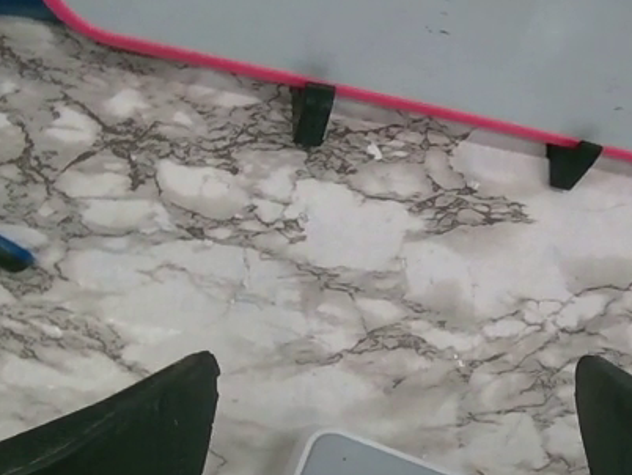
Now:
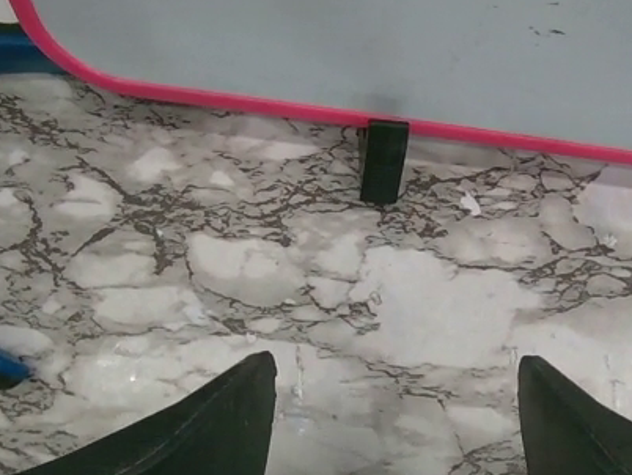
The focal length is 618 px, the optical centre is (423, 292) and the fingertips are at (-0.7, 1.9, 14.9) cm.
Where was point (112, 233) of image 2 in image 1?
[94, 155]
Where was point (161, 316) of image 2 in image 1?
[136, 223]
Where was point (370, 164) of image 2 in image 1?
[304, 116]
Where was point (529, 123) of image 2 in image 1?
[421, 93]
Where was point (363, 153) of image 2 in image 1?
[299, 107]
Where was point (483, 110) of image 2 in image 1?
[388, 82]
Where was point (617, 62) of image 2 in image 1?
[484, 57]
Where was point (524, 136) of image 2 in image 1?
[416, 102]
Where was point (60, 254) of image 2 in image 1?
[51, 169]
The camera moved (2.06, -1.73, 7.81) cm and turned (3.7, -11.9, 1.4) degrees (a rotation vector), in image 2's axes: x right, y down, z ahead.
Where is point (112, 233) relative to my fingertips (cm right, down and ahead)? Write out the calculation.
In image 1: (94, 155)
Lens distortion: small
With the camera's turn undone = (94, 155) rotated by (-3.7, 11.9, -1.4) degrees = (245, 212)
Parallax in x = 245 - 112 = 133 px
Pixels from centre = 245 - 423 = -178 px
Depth = (focal length * move right - pixels from centre * move ahead) / parallax = (618 * 2.06 - (-178) * 7.81) / 133 = (1273.08 - (-1390.18)) / 133 = 2663.26 / 133 = 20.0 cm
Right of the camera = (x - centre x) * depth / focal length = (112 - 423) * 20.0 / 618 = -10.1 cm
Down from the camera = (y - centre y) * depth / focal length = (233 - 292) * 20.0 / 618 = -1.9 cm
From the fingertips = (right, down, depth) - fingertips = (-10.1, -1.9, 20.0) - (-0.7, 1.9, 14.9) = (-9.4, -3.8, 5.1) cm
Between the fingers? no
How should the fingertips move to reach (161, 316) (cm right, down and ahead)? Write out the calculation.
In image 1: (136, 223)
Lens distortion: small
With the camera's turn undone = (136, 223) rotated by (-3.7, 11.9, -1.4) degrees = (280, 272)
Parallax in x = 280 - 161 = 119 px
Pixels from centre = 280 - 423 = -143 px
Depth = (focal length * move right - pixels from centre * move ahead) / parallax = (618 * 2.06 - (-143) * 7.81) / 119 = (1273.08 - (-1116.83)) / 119 = 2389.91 / 119 = 20.1 cm
Right of the camera = (x - centre x) * depth / focal length = (161 - 423) * 20.1 / 618 = -8.5 cm
Down from the camera = (y - centre y) * depth / focal length = (316 - 292) * 20.1 / 618 = 0.8 cm
From the fingertips = (right, down, depth) - fingertips = (-8.5, 0.8, 20.1) - (-0.7, 1.9, 14.9) = (-7.8, -1.1, 5.2) cm
Between the fingers? no
